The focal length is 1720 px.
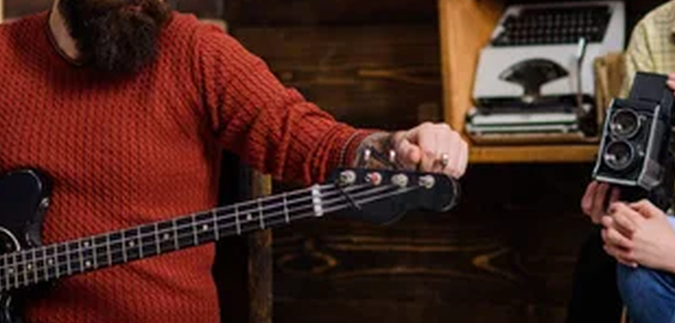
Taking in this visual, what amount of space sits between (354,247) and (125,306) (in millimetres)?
2159

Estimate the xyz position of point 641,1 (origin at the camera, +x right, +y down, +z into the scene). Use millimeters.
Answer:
(762, -403, 4294)

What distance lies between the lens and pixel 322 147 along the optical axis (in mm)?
2556

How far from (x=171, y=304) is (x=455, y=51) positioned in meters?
1.72

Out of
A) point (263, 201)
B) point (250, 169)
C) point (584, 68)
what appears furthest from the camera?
point (584, 68)

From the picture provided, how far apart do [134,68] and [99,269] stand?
32 centimetres

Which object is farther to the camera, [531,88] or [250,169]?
[531,88]

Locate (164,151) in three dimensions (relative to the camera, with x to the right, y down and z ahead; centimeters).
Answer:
(-27, -2, 268)

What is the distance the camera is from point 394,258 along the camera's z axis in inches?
185

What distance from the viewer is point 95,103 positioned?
2709 mm

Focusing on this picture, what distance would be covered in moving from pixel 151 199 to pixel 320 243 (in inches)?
84.5

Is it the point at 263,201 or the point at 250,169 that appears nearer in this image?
the point at 263,201

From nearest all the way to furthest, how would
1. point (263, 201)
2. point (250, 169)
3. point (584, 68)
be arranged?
point (263, 201)
point (250, 169)
point (584, 68)

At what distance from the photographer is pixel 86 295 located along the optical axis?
265 centimetres

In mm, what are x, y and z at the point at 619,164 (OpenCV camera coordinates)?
(500, 6, 3045)

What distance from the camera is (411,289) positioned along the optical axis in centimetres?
468

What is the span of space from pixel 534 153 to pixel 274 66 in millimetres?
995

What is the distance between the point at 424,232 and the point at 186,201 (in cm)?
202

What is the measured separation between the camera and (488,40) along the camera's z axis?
436cm

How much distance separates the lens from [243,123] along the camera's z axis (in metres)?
2.67

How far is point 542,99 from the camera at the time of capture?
4119mm

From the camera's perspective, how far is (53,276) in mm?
2587

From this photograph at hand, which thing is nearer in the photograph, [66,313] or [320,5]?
[66,313]
